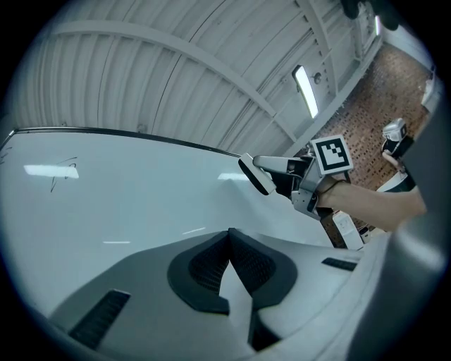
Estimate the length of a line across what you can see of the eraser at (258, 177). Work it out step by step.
Actual span ≈ 10.8 cm
Endpoints: (239, 157), (271, 192)
Span in the image = √((271 - 239)² + (192 - 157)²) = 47 px
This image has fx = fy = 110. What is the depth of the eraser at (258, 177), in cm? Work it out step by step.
Depth = focal length · actual span / span in the image = 110 · 10.8 / 47 = 25.3 cm
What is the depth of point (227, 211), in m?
0.201
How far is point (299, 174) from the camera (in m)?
0.176
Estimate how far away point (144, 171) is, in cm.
15.4
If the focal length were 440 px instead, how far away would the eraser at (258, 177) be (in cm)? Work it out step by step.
Depth = focal length · actual span / span in the image = 440 · 10.8 / 47 = 101.1 cm
